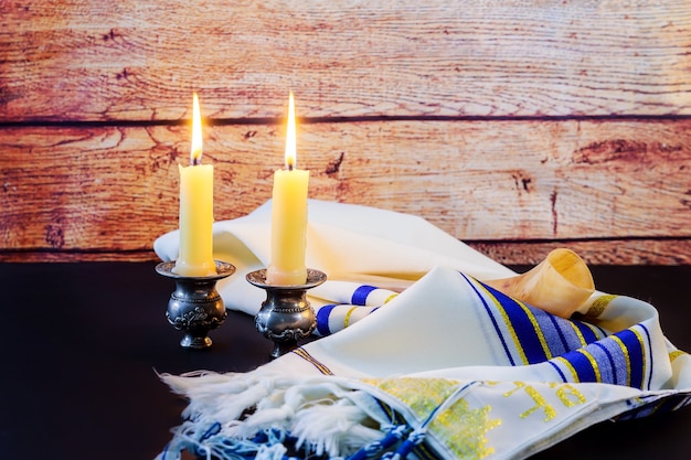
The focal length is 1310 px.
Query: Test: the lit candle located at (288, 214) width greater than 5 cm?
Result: No
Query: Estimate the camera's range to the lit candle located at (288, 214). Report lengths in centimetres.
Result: It's roughly 83.6 cm from the lens.
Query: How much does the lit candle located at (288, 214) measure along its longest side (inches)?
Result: Around 4.8 in, longest side.
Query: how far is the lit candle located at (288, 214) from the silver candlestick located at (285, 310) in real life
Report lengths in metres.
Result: 0.061 m
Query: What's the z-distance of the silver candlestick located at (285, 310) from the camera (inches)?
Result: Roughly 32.8 in from the viewpoint.
